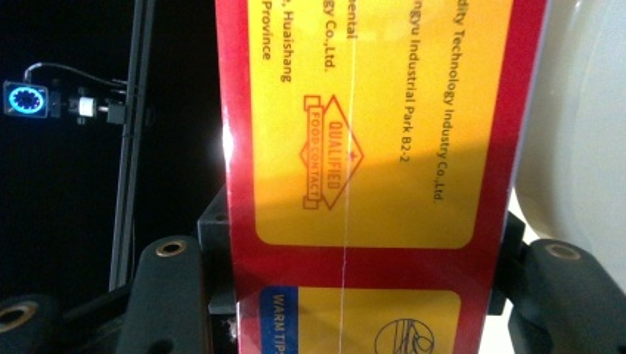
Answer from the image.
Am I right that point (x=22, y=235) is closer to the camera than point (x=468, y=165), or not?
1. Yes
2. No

2.

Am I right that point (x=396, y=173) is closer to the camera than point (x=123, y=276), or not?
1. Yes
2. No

1.

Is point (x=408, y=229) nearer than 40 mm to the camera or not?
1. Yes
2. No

2.

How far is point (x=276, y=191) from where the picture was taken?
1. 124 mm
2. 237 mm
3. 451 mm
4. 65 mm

4.

